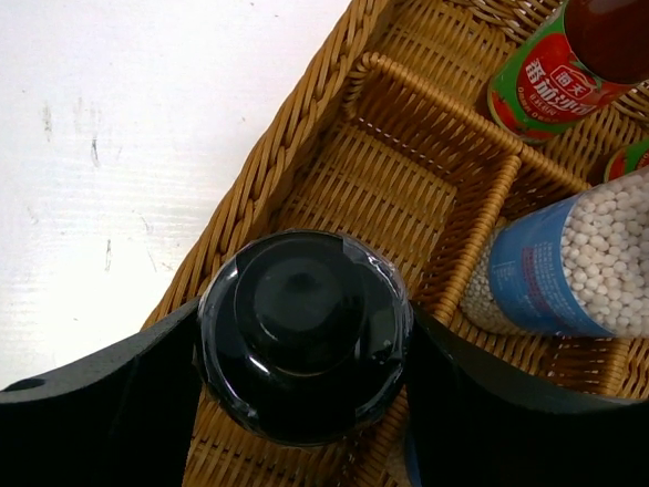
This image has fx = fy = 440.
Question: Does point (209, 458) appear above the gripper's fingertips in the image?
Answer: no

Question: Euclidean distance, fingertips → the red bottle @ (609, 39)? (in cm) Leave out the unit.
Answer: 16.1

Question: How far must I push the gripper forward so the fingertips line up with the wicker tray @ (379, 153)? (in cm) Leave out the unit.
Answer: 11.8

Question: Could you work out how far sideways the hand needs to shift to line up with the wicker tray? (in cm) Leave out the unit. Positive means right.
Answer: +3.7

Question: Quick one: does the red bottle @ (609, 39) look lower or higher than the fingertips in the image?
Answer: higher

